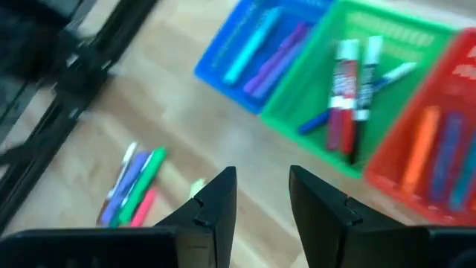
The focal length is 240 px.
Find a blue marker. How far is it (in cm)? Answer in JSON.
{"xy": [451, 131], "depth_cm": 22.2}
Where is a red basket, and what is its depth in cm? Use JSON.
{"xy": [447, 91], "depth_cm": 23.6}
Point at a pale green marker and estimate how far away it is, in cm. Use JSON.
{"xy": [255, 42], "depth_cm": 32.5}
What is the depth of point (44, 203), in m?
0.45
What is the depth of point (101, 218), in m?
0.37
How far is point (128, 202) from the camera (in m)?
0.35
